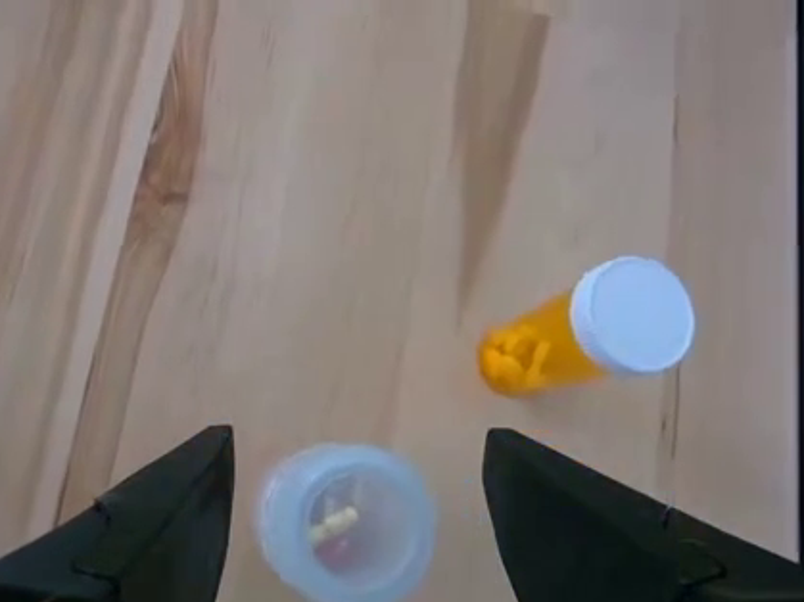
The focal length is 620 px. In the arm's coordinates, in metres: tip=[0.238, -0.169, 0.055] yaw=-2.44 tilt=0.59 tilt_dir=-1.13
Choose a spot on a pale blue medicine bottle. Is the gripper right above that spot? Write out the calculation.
Pale blue medicine bottle: pixel (346, 528)
Spot straight below the gripper: (311, 471)
Error right in the picture ≈ 0.013 m
Error up in the picture ≈ -0.016 m
Picture right, in the arm's axes = (cos(yaw), sin(yaw)) = (cos(-2.44), sin(-2.44)) = (-0.764, -0.645)
Picture up, in the arm's axes = (-sin(yaw), cos(yaw)) = (0.645, -0.764)
Move = error right · picture right + error up · picture up = 0.013 · (-0.764, -0.645) + (-0.016) · (0.645, -0.764) = (-0.020, 0.004) m
New position = tip + move = (0.238, -0.169) + (-0.020, 0.004) = (0.218, -0.165) m
Length of the move = √((-0.020)² + 0.004²) = 0.02040 m
Lined up (within 0.02 m)? 0.02040 ≥ 0.02, so no
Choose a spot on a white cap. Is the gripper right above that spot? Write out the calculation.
White cap: pixel (590, 336)
Spot straight below the gripper: (311, 471)
Error right in the picture ≈ 0.054 m
Error up in the picture ≈ 0.027 m
Picture right, in the arm's axes = (cos(yaw), sin(yaw)) = (cos(-2.44), sin(-2.44)) = (-0.764, -0.645)
Picture up, in the arm's axes = (-sin(yaw), cos(yaw)) = (0.645, -0.764)
Move = error right · picture right + error up · picture up = 0.054 · (-0.764, -0.645) + 0.027 · (0.645, -0.764) = (-0.024, -0.055) m
New position = tip + move = (0.238, -0.169) + (-0.024, -0.055) = (0.214, -0.224) m
Length of the move = √((-0.024)² + (-0.055)²) = 0.060 m
Lined up (within 0.02 m)? 0.060 ≥ 0.02, so no
